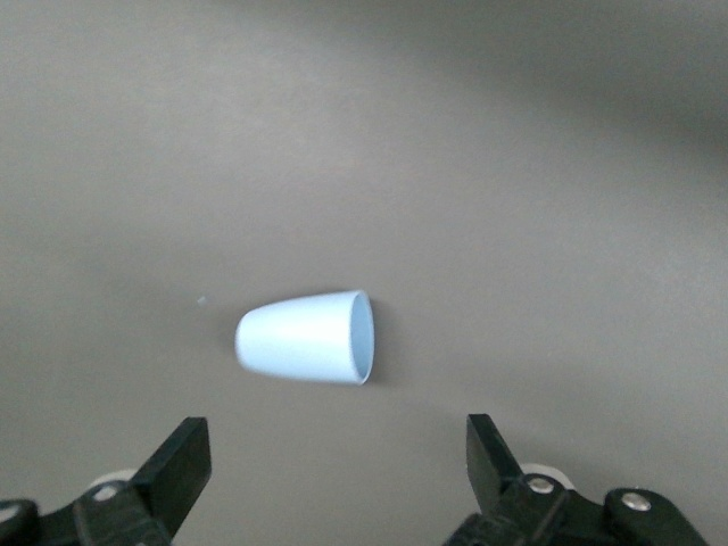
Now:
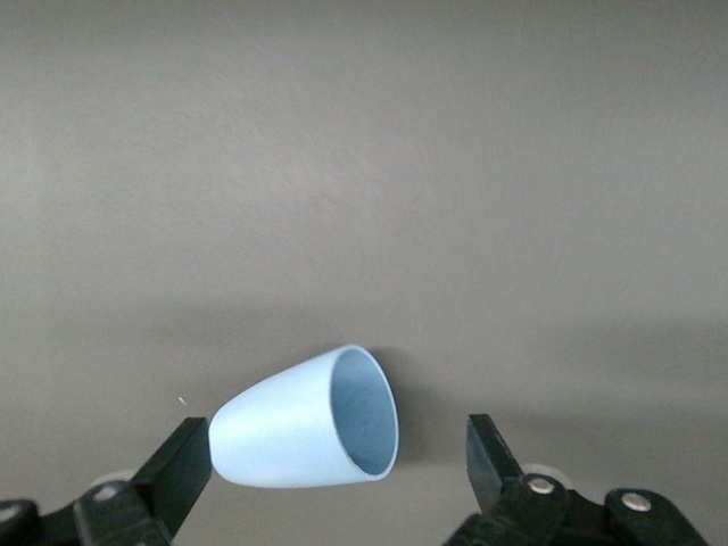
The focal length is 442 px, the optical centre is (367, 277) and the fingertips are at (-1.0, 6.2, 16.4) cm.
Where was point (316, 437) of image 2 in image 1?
[332, 349]
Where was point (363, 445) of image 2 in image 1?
[359, 360]
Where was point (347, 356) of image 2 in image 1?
[356, 298]
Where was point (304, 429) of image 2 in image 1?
[322, 341]
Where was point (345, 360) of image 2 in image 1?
[356, 300]
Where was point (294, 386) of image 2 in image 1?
[315, 311]
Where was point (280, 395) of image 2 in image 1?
[306, 315]
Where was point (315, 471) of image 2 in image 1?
[324, 372]
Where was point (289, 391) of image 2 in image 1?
[314, 314]
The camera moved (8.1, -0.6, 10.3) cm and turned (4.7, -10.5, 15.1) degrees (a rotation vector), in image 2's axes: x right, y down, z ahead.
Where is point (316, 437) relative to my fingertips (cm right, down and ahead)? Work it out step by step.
In image 1: (332, 349)
Lens distortion: small
Corrected for the turn = (332, 349) rotated by (-4.7, 10.5, -15.1) degrees = (438, 383)
Parallax in x = 438 - 316 = 122 px
Pixels from centre = 438 - 367 = 71 px
Depth = (focal length * move right - pixels from centre * move ahead) / parallax = (442 * 8.1 - 71 * 10.3) / 122 = (3580.2 - 731.3) / 122 = 2848.9 / 122 = 23.4 cm
Right of the camera = (x - centre x) * depth / focal length = (316 - 367) * 23.4 / 442 = -2.7 cm
Down from the camera = (y - centre y) * depth / focal length = (437 - 277) * 23.4 / 442 = 8.5 cm
From the fingertips = (right, down, depth) - fingertips = (-2.7, 8.5, 23.4) - (-1.0, 6.2, 16.4) = (-1.7, 2.3, 7.0) cm
Is that point where the fingertips would close? no
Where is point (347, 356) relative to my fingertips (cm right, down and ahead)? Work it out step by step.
In image 1: (356, 298)
Lens distortion: small
Corrected for the turn = (356, 298) rotated by (-4.7, 10.5, -15.1) degrees = (448, 326)
Parallax in x = 448 - 347 = 101 px
Pixels from centre = 448 - 367 = 81 px
Depth = (focal length * move right - pixels from centre * move ahead) / parallax = (442 * 8.1 - 81 * 10.3) / 101 = (3580.2 - 834.3) / 101 = 2745.9 / 101 = 27.2 cm
Right of the camera = (x - centre x) * depth / focal length = (347 - 367) * 27.2 / 442 = -1.2 cm
Down from the camera = (y - centre y) * depth / focal length = (356 - 277) * 27.2 / 442 = 4.9 cm
From the fingertips = (right, down, depth) - fingertips = (-1.2, 4.9, 27.2) - (-1.0, 6.2, 16.4) = (-0.2, -1.3, 10.8) cm
Is that point where the fingertips would close? no
